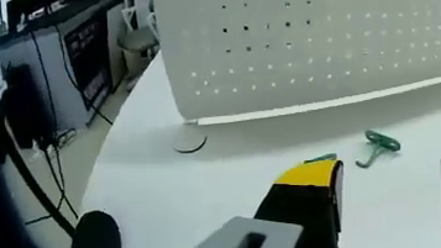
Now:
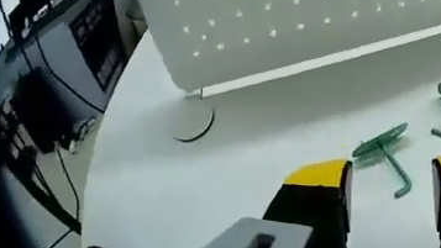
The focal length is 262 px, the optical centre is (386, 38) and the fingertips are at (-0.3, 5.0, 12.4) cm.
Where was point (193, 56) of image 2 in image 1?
[195, 94]
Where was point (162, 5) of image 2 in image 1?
[177, 51]
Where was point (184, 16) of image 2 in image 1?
[193, 64]
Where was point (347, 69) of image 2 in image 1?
[315, 116]
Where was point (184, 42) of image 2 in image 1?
[191, 83]
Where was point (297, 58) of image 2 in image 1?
[274, 105]
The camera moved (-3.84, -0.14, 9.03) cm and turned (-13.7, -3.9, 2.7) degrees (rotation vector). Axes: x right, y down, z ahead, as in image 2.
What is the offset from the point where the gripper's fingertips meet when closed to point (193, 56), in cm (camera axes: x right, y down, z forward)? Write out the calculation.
Same point in image 1: (195, 94)
Lens distortion: too large to triangulate
Depth ≈ 18.8 cm
Right of the camera ≈ -17.4 cm
Down from the camera ≈ 1.6 cm
From the fingertips = (right, down, depth) - fingertips = (-17.4, 1.6, 18.8) - (-0.3, 5.0, 12.4) = (-17.1, -3.4, 6.4) cm
If I closed now, would that point be between the fingertips? no
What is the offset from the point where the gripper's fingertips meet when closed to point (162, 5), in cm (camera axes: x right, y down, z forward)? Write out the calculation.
Same point in image 1: (177, 51)
Lens distortion: large, but it has little effect on this depth
Corrected for the turn = (177, 51) rotated by (13.7, 3.9, -2.7) degrees = (202, -2)
Disparity in x = 202 - 162 = 40 px
Pixels from centre = 202 - 386 = -184 px
Depth = (focal length * move right - pixels from centre * move ahead) / disparity = (262 * (-3.84) - (-184) * 9.03) / 40 = (-1006.08 - (-1661.52)) / 40 = 655.44 / 40 = 16.4 cm
Right of the camera ≈ -19.5 cm
Down from the camera ≈ -2.8 cm
From the fingertips = (right, down, depth) - fingertips = (-19.5, -2.8, 16.4) - (-0.3, 5.0, 12.4) = (-19.2, -7.8, 4.0) cm
If I closed now, would that point be between the fingertips? no
